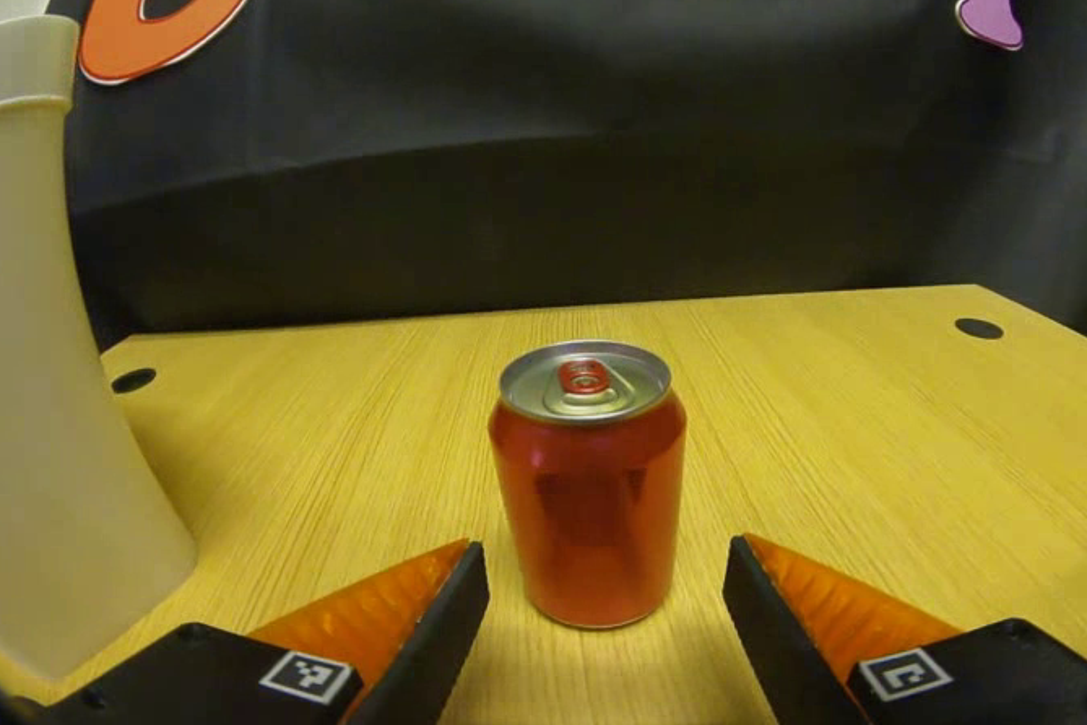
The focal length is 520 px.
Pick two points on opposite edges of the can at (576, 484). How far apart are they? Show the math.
True span ≈ 5.4 cm
Endpoints: (501, 484), (679, 484)
Apparent span = 679 - 501 = 178 px
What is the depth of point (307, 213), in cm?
40.1
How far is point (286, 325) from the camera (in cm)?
46.7
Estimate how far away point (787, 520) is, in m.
0.223
